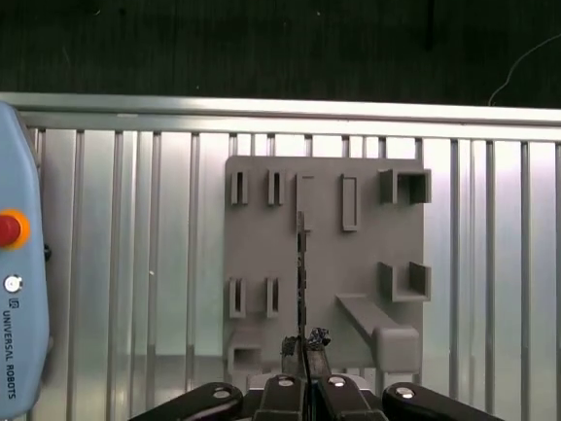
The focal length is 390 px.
Quick check: width of the grey holder block at pixel (405, 284)?
[a] 4.5 centimeters
[b] 2.9 centimeters
Answer:
a
